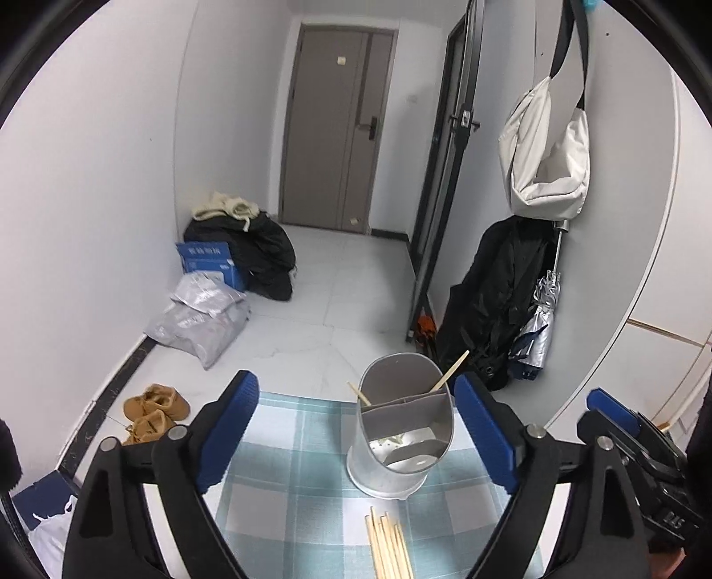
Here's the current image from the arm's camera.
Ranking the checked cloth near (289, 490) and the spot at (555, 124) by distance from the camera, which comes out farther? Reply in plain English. In this photo, of the checked cloth near (289, 490) and the spot at (555, 124), the more distant one is the spot at (555, 124).
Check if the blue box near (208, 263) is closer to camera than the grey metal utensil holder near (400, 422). No
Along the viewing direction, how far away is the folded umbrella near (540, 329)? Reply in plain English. The folded umbrella near (540, 329) is at a depth of 43.4 cm.
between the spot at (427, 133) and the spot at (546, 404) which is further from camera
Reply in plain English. In this photo, of the spot at (427, 133) and the spot at (546, 404), the more distant one is the spot at (427, 133).
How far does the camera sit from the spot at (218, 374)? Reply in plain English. The range from the camera to the spot at (218, 374) is 92.7 cm.
